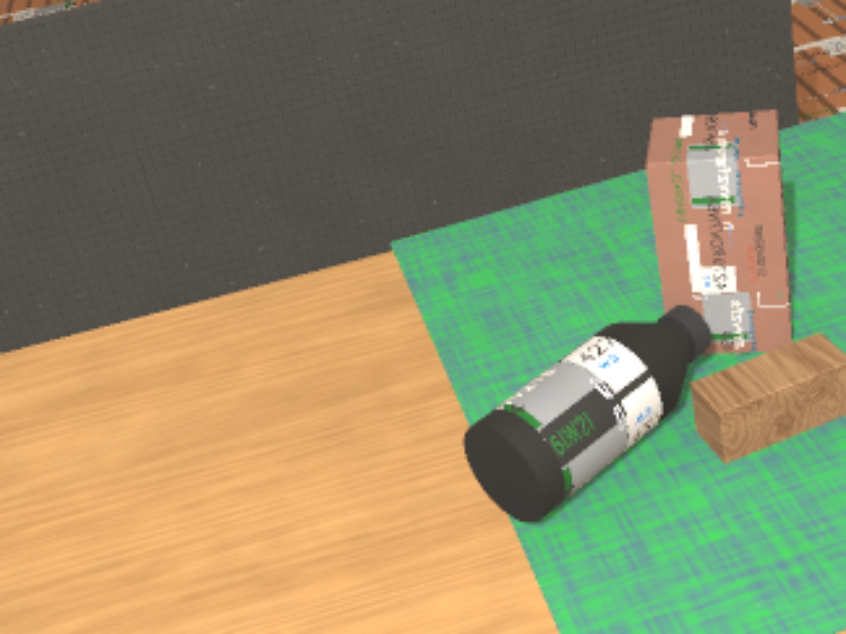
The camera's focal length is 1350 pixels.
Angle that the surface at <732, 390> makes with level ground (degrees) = 1°
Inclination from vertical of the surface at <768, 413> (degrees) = 0°
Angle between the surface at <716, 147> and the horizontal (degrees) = 1°
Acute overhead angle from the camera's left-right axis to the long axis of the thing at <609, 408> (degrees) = 41°
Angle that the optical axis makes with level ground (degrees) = 33°
